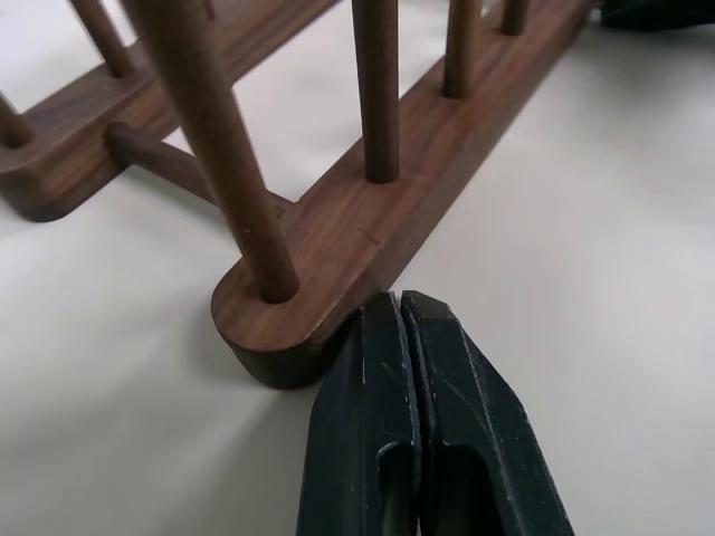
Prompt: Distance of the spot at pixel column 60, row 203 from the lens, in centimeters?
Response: 13.1 centimeters

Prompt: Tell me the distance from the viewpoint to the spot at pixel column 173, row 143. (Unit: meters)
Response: 0.149 meters

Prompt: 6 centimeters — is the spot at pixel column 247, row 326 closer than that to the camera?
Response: no

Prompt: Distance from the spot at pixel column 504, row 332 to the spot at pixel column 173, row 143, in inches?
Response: 4.8 inches

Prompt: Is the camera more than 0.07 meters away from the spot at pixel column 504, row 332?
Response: yes

